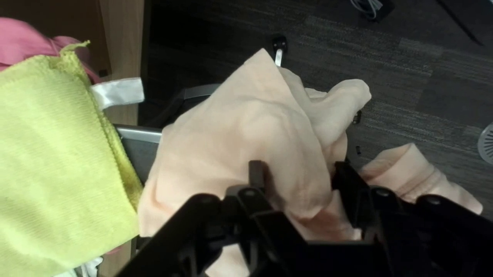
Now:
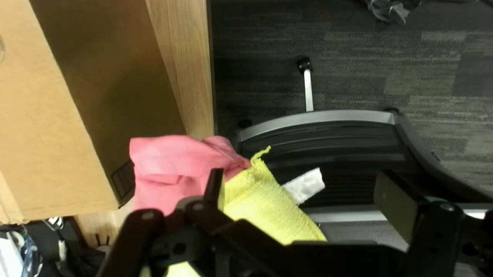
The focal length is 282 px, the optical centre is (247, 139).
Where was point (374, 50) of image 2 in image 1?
[351, 46]
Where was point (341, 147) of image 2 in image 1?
hidden
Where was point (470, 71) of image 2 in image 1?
[438, 89]
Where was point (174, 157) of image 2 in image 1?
[3, 43]
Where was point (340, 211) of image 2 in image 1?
[149, 129]
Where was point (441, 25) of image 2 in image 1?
[421, 36]
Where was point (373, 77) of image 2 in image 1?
[345, 74]
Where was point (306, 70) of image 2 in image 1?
[279, 50]
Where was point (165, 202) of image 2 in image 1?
out of view
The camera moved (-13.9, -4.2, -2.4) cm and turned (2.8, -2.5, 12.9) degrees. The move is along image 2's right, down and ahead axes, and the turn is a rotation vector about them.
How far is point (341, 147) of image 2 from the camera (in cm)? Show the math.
Same point in image 1: hidden, so can't triangulate
Depth ≈ 67.4 cm
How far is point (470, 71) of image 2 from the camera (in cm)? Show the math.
Same point in image 1: (438, 89)
Lens distortion: small
Without the rotation = (438, 89) rotated by (-2.8, 2.5, -12.9) degrees = (439, 58)
Parallax in x = 439 - 470 = -31 px
Pixels from centre = 439 - 247 = 192 px
Depth = (focal length · move right - pixels from centre · move ahead) / parallax = (282 · (-13.9) - 192 · (-2.4)) / (-31) = (-3919.8 - (-460.8)) / (-31) = -3459 / (-31) = 111.6 cm
